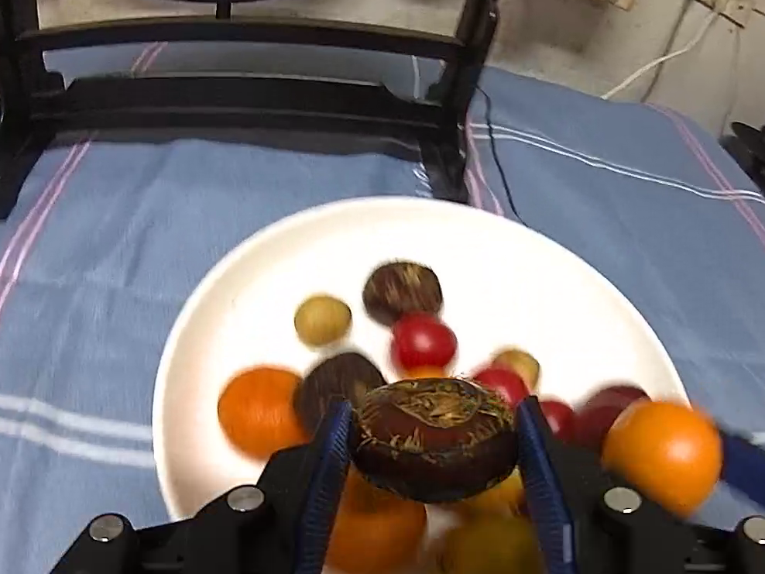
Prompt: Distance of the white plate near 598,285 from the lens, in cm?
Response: The depth is 27.3 centimeters.

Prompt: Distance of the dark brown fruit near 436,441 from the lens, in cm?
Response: The depth is 10.1 centimeters.

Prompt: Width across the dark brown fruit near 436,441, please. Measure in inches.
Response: My estimate is 1.5 inches.

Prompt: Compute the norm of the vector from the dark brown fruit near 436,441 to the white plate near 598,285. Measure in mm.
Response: Somewhere around 202 millimeters.

